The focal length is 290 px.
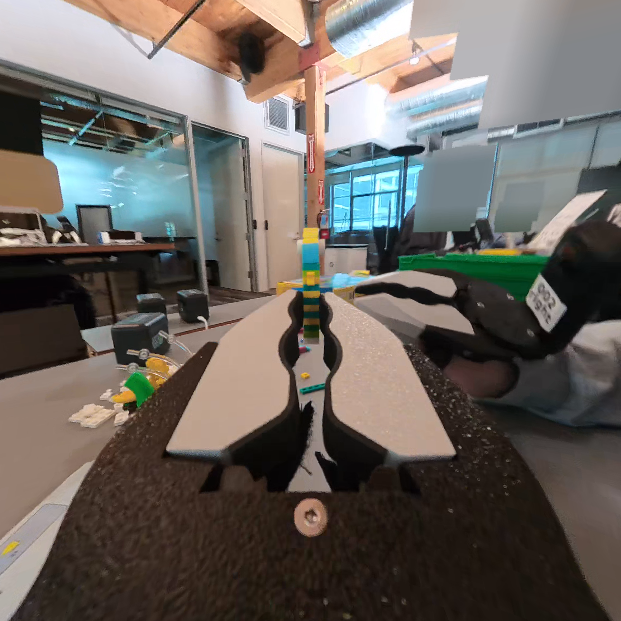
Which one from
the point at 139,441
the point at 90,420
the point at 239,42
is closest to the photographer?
the point at 139,441

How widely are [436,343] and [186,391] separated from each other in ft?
0.641

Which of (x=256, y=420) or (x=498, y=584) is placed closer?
(x=498, y=584)

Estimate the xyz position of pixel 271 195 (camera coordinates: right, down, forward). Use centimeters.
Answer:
(-67.7, -195.0, 497.8)

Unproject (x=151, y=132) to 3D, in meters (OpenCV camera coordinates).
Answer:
(-1.932, -2.148, 3.535)

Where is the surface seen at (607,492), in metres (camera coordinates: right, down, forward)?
(0.197, 0.121, 0.191)

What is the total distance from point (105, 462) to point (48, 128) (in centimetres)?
424.1

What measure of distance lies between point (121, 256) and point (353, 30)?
2703 millimetres

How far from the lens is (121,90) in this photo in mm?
3186

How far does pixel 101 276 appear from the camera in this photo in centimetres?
339.1

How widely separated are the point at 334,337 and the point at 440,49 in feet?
18.963

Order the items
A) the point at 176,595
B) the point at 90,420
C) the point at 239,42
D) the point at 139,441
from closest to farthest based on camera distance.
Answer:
the point at 176,595
the point at 139,441
the point at 90,420
the point at 239,42

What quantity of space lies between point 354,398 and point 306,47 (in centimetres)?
462.7

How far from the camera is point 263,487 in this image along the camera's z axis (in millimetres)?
189

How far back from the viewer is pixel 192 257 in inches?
164.94

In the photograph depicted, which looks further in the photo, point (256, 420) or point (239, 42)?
point (239, 42)

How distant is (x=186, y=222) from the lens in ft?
13.154

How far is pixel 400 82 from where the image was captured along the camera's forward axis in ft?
16.307

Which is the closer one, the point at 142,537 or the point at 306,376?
the point at 142,537

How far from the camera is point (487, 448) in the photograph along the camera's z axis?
0.064 m

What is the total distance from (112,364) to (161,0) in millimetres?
4701

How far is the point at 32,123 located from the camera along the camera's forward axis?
1147 millimetres

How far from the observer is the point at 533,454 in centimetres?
22.6
